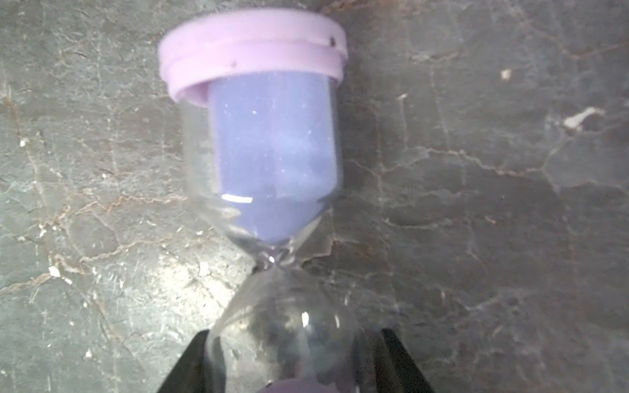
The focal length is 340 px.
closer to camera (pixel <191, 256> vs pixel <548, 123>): pixel <548, 123>
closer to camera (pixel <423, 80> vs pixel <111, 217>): pixel <423, 80>
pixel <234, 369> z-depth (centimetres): 7.5
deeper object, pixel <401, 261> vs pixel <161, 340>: pixel <161, 340>
